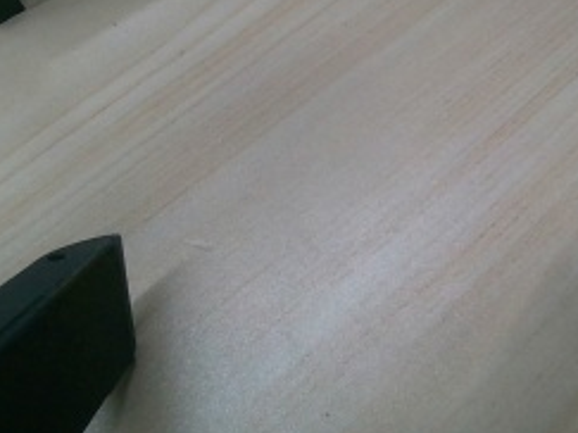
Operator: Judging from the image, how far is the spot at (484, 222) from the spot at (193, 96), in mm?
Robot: Looks like 100 millimetres.
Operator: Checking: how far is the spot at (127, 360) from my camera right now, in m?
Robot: Depth: 0.111 metres.
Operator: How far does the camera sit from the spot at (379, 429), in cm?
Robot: 12.1 centimetres.
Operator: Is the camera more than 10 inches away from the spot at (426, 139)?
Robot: no
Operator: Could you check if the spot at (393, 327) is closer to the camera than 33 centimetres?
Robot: yes
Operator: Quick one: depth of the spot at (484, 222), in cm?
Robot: Estimated at 14.5 centimetres.
